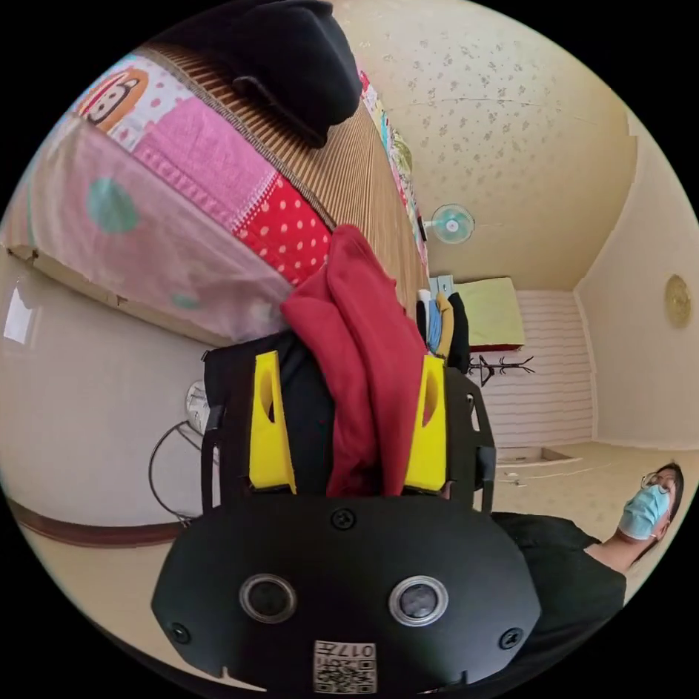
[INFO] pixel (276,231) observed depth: 20.9 centimetres
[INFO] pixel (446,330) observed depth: 105.8 centimetres
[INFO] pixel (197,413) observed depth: 58.9 centimetres
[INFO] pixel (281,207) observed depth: 19.7 centimetres
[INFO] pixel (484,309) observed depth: 287.9 centimetres
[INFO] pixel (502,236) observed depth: 207.5 centimetres
